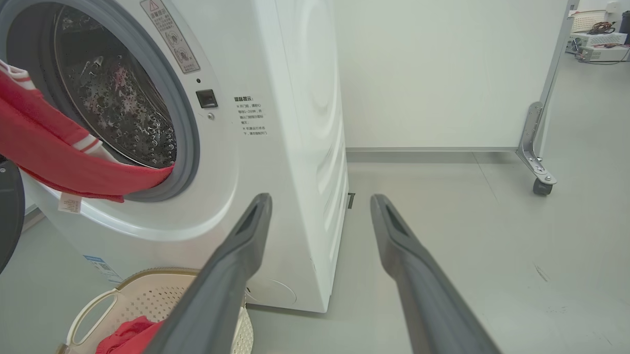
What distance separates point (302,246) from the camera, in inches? 15.8 in.
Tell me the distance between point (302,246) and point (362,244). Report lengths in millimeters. I'd say 341 mm.
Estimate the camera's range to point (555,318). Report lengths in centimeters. Depth: 46.6 cm.
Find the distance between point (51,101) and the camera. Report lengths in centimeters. Close to 41.7 cm.
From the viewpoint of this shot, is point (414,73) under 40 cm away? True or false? False
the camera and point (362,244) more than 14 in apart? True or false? True
